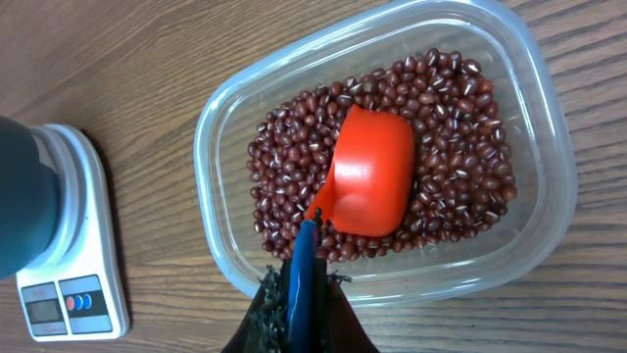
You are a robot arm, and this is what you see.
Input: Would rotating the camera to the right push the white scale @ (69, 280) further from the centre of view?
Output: Yes.
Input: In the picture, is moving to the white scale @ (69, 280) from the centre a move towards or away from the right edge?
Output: Away from.
